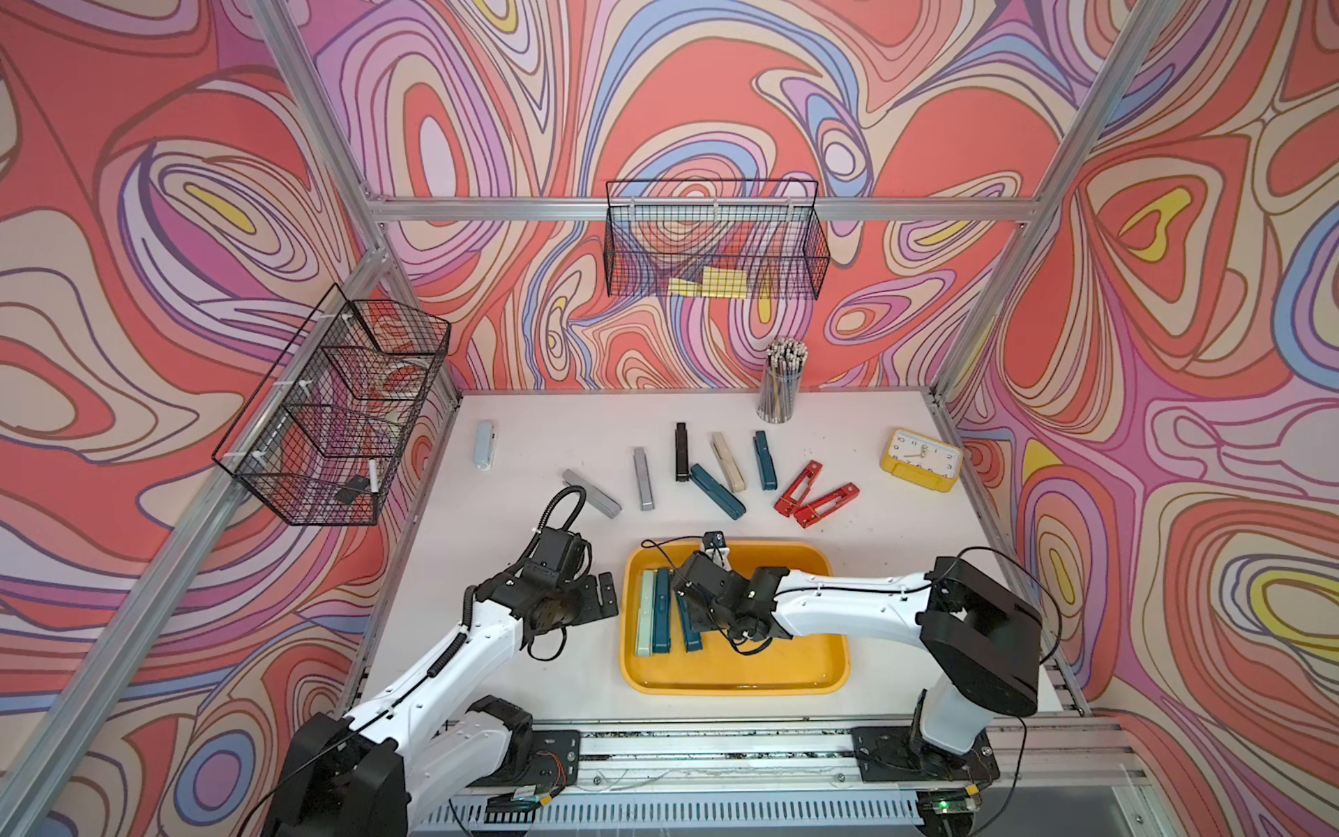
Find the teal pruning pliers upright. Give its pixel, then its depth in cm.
(768, 479), 103.6 cm
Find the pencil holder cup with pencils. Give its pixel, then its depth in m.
(780, 395), 1.112 m
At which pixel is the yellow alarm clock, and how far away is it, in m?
(912, 456), 1.080 m
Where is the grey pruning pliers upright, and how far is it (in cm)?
(642, 472), 105.1 cm
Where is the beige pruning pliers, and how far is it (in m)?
(736, 478), 1.036 m
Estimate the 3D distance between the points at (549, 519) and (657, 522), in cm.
37.1
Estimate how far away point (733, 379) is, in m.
1.26
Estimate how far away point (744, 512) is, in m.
1.00
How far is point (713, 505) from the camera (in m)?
1.03
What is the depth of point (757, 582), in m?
0.65
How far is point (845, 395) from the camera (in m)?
1.25
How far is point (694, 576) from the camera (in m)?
0.68
